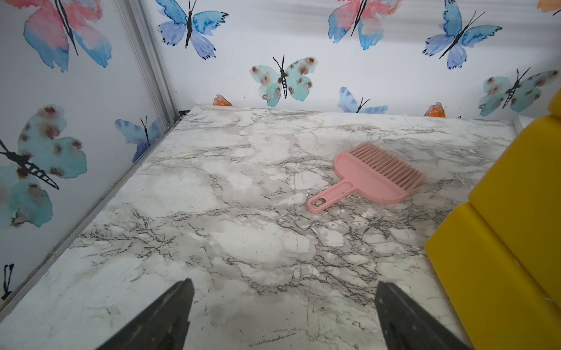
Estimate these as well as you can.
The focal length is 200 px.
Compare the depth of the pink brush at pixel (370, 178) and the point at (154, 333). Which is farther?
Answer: The pink brush at pixel (370, 178).
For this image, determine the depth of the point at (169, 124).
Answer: Approximately 46.3 centimetres.
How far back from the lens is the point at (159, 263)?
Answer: Approximately 19.8 centimetres.
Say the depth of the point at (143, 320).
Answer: Approximately 6.7 centimetres.
